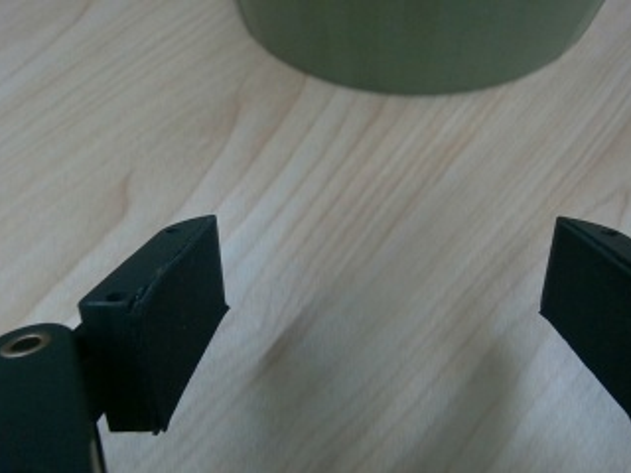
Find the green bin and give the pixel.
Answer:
[419,44]

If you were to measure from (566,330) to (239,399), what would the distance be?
82mm

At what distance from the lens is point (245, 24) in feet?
0.609

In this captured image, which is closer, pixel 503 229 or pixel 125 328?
pixel 125 328

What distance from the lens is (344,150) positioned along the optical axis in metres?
0.148

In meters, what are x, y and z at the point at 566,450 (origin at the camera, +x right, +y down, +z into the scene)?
(0.061, 0.052, 0.099)

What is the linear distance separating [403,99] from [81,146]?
0.389ft

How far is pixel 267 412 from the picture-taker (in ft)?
0.367

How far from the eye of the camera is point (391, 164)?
144mm

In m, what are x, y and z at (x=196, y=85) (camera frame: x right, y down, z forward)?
(-0.046, -0.059, 0.171)

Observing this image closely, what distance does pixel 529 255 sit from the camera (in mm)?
123

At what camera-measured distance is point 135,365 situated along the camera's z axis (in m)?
0.068

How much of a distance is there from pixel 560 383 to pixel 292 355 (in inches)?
2.80

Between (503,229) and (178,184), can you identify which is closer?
(503,229)

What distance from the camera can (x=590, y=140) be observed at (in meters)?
0.140

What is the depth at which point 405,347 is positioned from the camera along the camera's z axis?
11.5 cm

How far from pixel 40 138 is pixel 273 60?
9.2 cm
